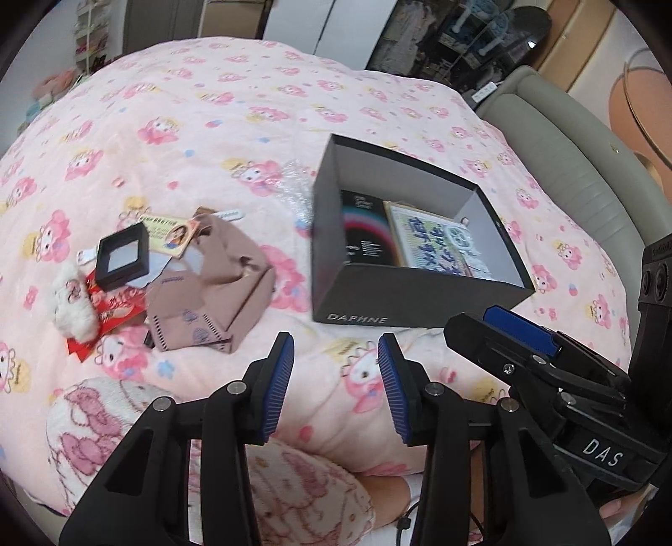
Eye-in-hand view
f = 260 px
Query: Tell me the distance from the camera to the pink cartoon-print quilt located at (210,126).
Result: 39.3 centimeters
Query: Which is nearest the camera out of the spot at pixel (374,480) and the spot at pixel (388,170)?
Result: the spot at pixel (374,480)
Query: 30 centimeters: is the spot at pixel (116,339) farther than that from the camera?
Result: no
